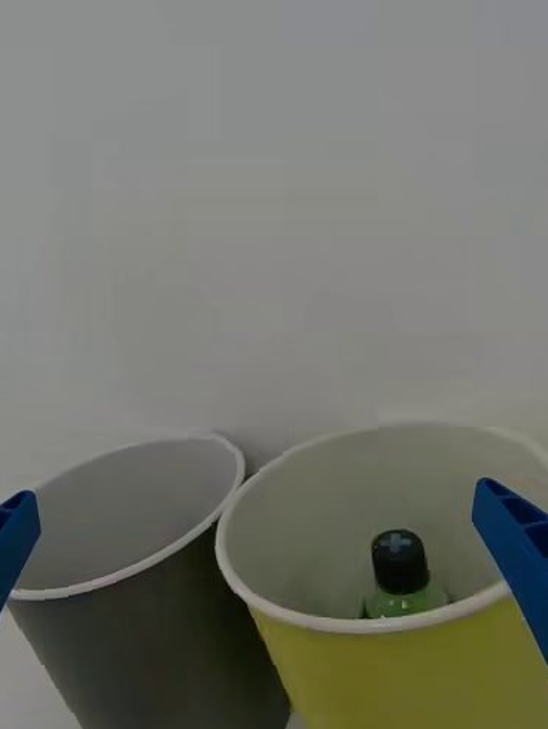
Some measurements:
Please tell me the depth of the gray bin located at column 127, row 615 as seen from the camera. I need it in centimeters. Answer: 36 centimeters or so.
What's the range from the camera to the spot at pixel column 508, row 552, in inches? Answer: 5 inches or so.
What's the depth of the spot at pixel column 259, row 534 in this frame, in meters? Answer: Somewhere near 0.40 meters.
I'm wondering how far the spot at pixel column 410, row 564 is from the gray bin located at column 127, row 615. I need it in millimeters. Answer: 174 millimeters or so.
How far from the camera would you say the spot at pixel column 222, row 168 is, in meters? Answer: That's 0.44 meters.
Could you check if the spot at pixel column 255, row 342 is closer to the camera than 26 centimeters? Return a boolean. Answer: false
